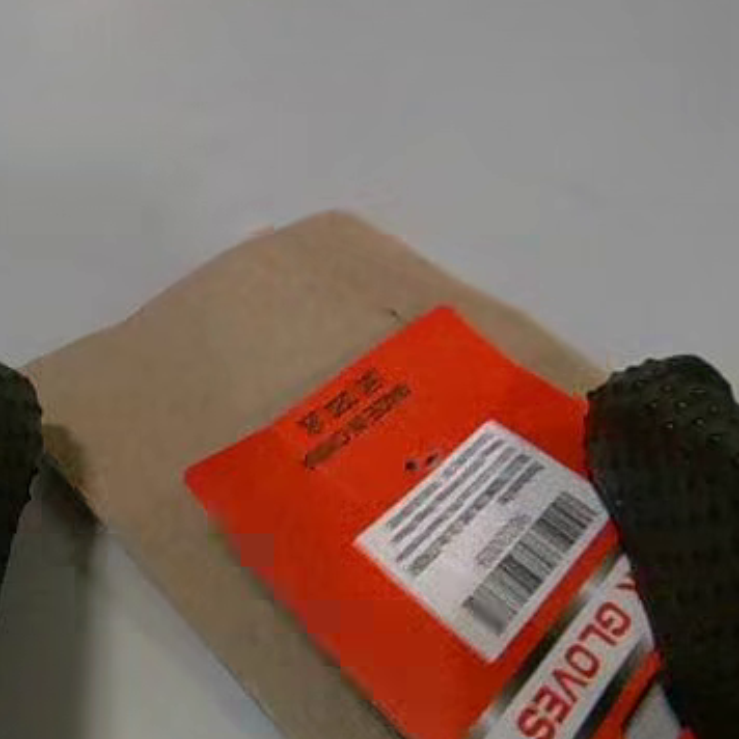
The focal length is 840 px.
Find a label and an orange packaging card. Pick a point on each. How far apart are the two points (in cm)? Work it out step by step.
Label: pixel (493, 530), depth ≈ 9.9 cm
Orange packaging card: pixel (420, 511), depth ≈ 10.2 cm
Gap across the image ≈ 0.8 cm
Depth gap = 10.2 − 9.9 = 0.3 cm
Total distance = √(gap across the image² + depth gap²) = √(0.8² + 0.3²) = 0.9 cm
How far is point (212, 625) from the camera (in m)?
0.095
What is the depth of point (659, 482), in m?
0.086
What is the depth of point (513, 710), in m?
0.086
